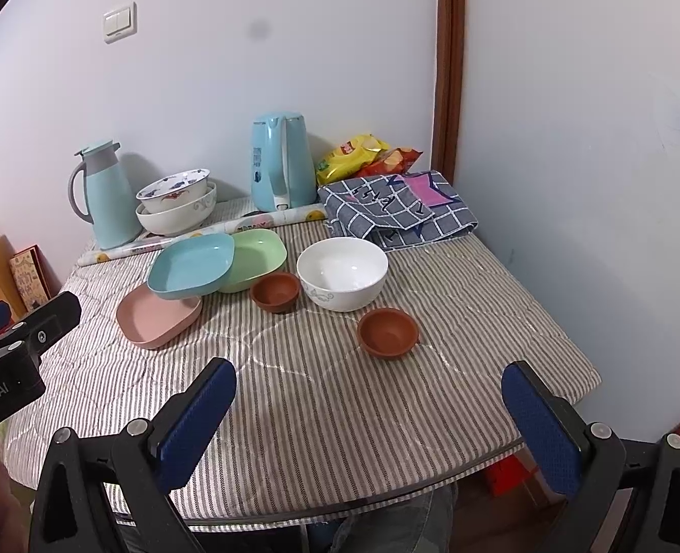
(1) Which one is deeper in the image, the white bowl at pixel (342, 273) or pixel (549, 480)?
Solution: The white bowl at pixel (342, 273).
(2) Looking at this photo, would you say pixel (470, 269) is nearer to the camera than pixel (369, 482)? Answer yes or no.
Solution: No.
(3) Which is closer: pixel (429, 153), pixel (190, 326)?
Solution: Pixel (190, 326).
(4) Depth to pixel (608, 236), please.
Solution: Approx. 35.8 cm.
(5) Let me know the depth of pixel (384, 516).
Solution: Approx. 31.4 cm.
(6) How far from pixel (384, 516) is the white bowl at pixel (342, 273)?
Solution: Approx. 35.0 cm.
